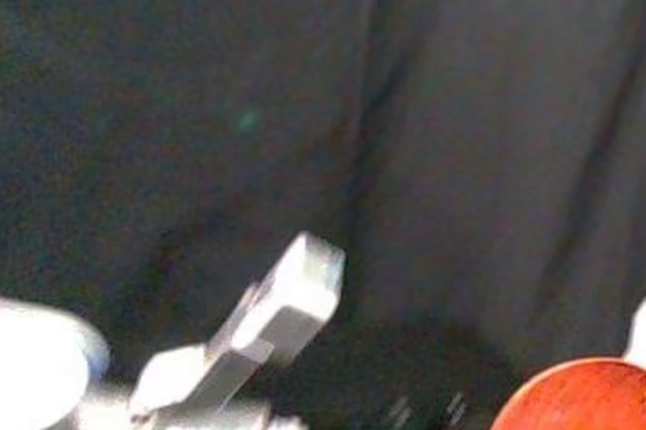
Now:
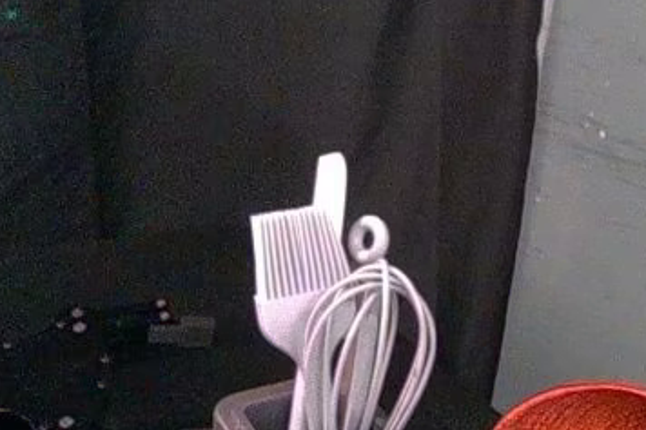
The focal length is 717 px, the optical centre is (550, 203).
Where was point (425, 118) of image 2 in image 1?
[614, 235]
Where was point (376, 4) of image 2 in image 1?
[585, 133]
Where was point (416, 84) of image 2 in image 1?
[610, 204]
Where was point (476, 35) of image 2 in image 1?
out of view
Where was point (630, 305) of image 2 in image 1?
out of view
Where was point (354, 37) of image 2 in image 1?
[563, 160]
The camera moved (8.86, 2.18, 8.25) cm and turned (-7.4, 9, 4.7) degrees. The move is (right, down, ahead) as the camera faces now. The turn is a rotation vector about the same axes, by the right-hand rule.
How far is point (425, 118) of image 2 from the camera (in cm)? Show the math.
Match in image 1: (614, 235)
Lens distortion: small
Without the rotation = (614, 235) rotated by (7.4, -9, -4.7) degrees = (500, 141)
Disparity in x = 500 - 425 = 75 px
Pixels from centre = 500 - 550 = -50 px
Depth = (focal length × move right - pixels from centre × move ahead) / disparity = (717 × 8.86 - (-50) × 8.25) / 75 = (6352.62 - (-412.5)) / 75 = 6765.12 / 75 = 90.2 cm
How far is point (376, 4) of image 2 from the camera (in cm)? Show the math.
Match in image 1: (585, 133)
Lens distortion: small
Without the rotation = (585, 133) rotated by (7.4, -9, -4.7) degrees = (462, 39)
Disparity in x = 462 - 376 = 86 px
Pixels from centre = 462 - 550 = -88 px
Depth = (focal length × move right - pixels from centre × move ahead) / disparity = (717 × 8.86 - (-88) × 8.25) / 86 = (6352.62 - (-726)) / 86 = 7078.62 / 86 = 82.3 cm
